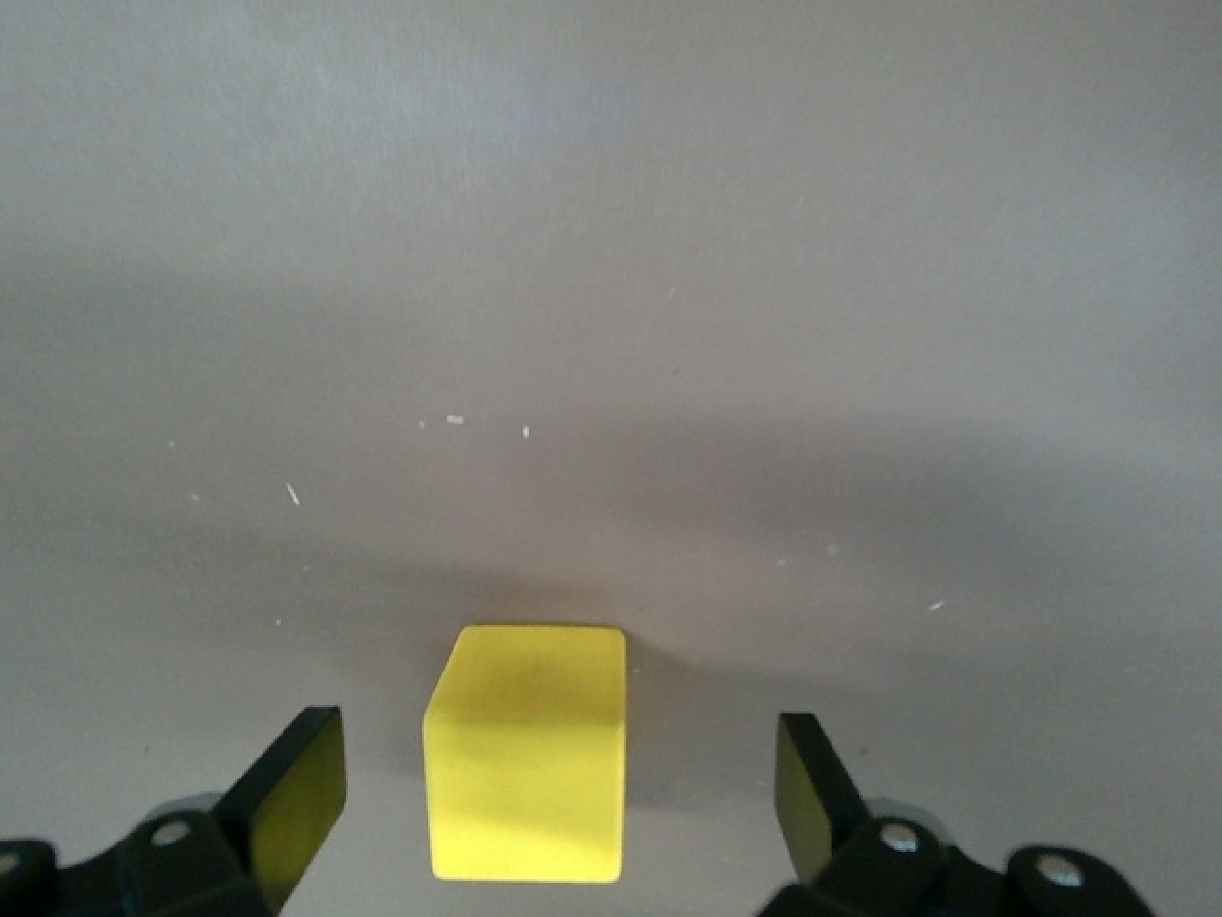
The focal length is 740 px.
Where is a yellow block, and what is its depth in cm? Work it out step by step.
Location: (527, 707)
Opposite edges: (525, 625), (525, 879)
Size in the image = 879 - 625 = 254 px
Real size ≈ 6.6 cm
Distance from the camera = focal length × real size / size in the image = 740 × 6.6 / 254 = 19.2 cm
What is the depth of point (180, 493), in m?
0.217
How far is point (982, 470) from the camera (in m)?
0.207
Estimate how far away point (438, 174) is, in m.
0.193
